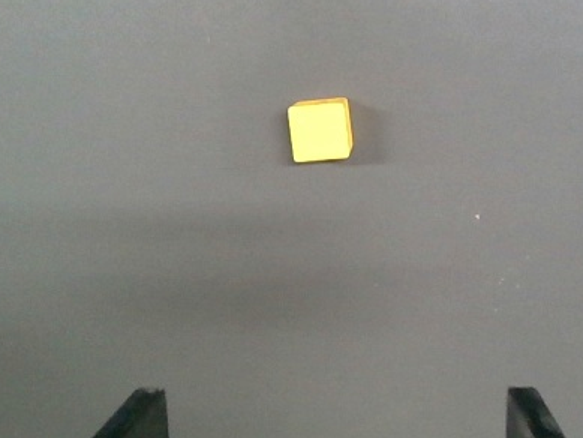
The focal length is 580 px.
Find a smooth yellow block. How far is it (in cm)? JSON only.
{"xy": [321, 132], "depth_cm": 50.9}
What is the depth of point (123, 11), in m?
0.547
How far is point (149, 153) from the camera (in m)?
0.580
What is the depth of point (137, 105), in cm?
56.8
